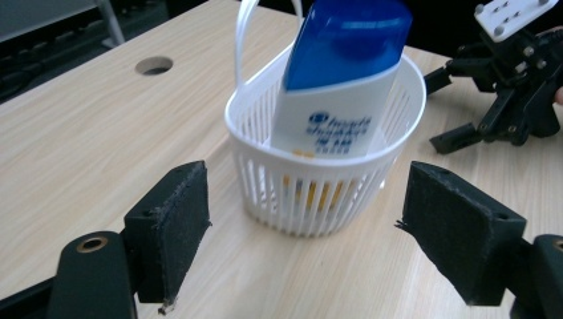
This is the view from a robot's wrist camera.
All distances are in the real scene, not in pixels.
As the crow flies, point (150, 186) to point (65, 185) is 77 mm.
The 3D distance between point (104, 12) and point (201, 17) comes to 1337 mm.
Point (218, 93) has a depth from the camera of 354 mm.
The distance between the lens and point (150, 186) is 261 mm.
